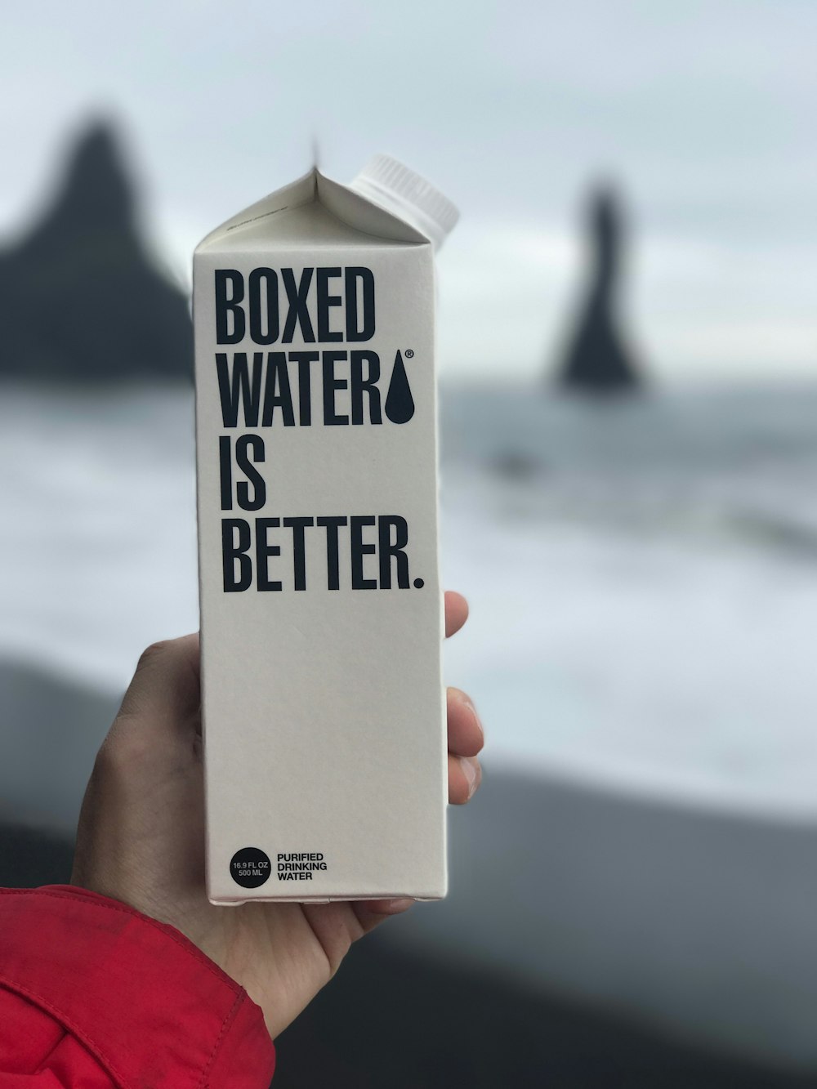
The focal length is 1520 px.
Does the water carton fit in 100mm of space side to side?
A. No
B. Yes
B
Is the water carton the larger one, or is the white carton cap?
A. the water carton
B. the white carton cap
A
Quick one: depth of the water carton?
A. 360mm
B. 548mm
A
